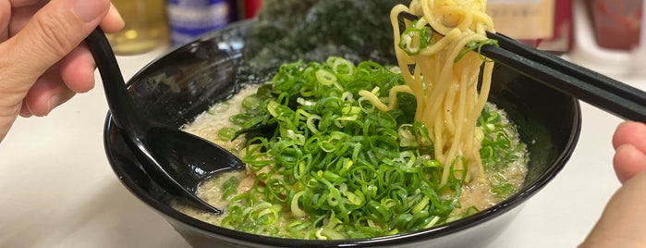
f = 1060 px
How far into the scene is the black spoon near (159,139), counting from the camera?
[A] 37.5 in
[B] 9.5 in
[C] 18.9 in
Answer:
C
